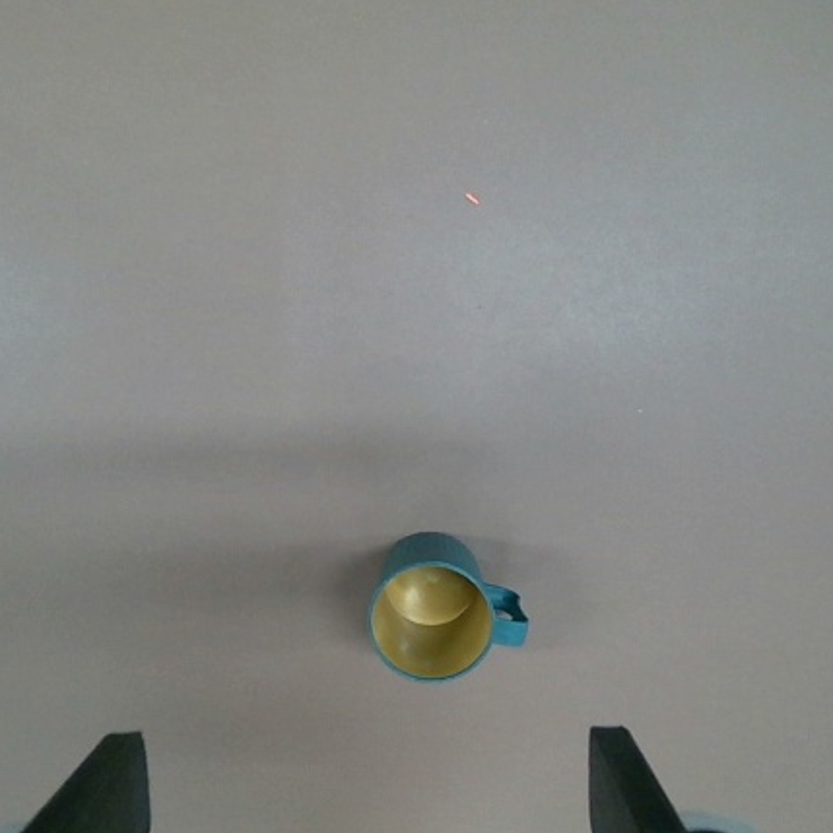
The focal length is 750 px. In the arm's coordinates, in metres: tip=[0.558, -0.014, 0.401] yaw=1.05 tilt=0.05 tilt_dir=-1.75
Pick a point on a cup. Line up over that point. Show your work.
Cup: pixel (437, 620)
Going straight down, the gripper lands at: (425, 477)
Error right in the picture ≈ 0.009 m
Error up in the picture ≈ -0.110 m
Picture right, in the arm's axes = (cos(yaw), sin(yaw)) = (cos(1.05), sin(1.05)) = (0.498, 0.867)
Picture up, in the arm's axes = (-sin(yaw), cos(yaw)) = (-0.867, 0.498)
Move = error right * picture right + error up * picture up = 0.009 * (0.498, 0.867) + (-0.110) * (-0.867, 0.498) = (0.100, -0.047) m
Goal = tip + move = (0.558, -0.014) + (0.100, -0.047) = (0.658, -0.061) m
Distance to move = sqrt(0.100^2 + (-0.047)^2) = 0.110 m
Lined up before the move (within 0.02 m)? 0.110 >= 0.02, so no
